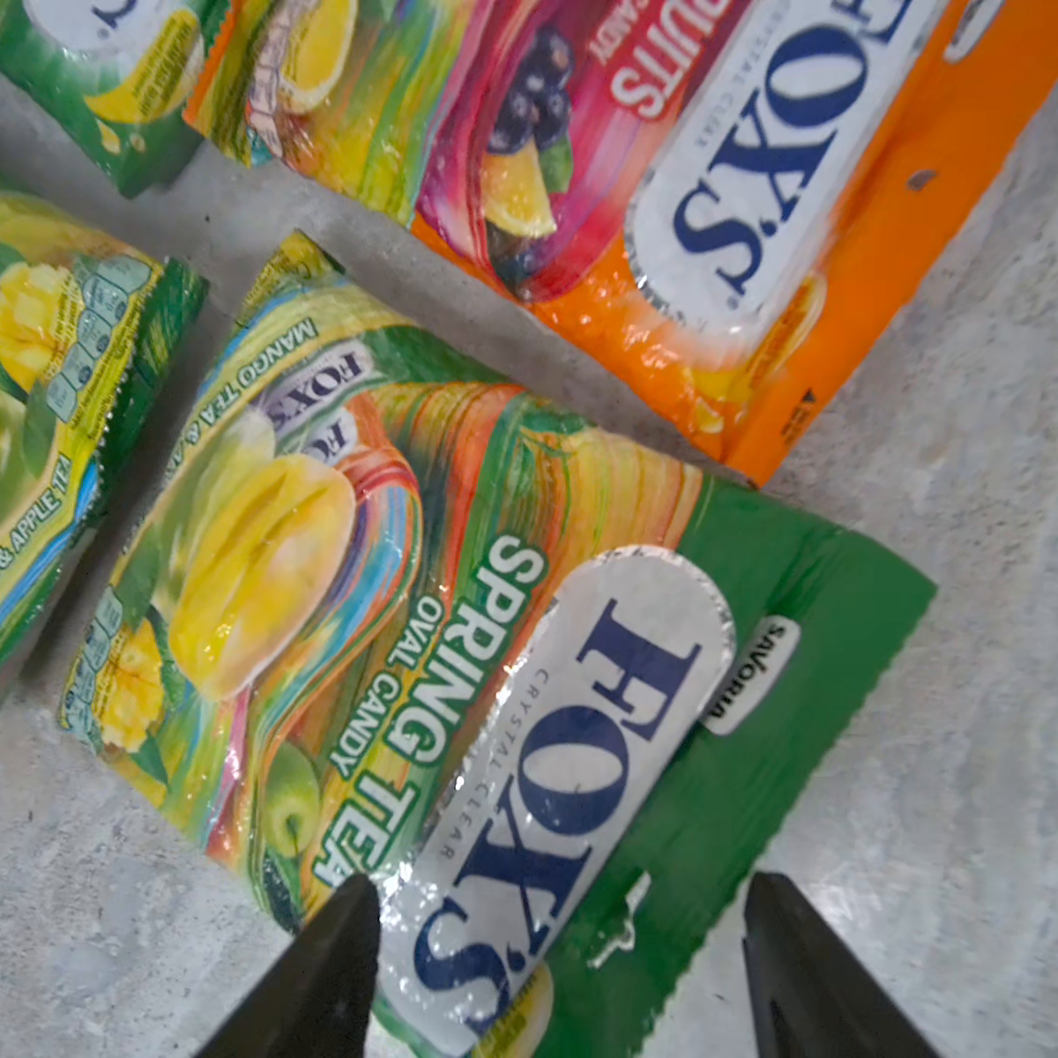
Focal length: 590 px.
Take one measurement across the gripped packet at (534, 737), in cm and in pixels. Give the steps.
True span: about 14.8 cm
Endpoints: (138, 525), (755, 855)
Apparent span = sqrt((755 - 138)^2 + (855 - 525)^2) = 700 px
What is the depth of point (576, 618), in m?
0.108
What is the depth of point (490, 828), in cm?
10.5
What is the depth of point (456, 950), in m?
0.105
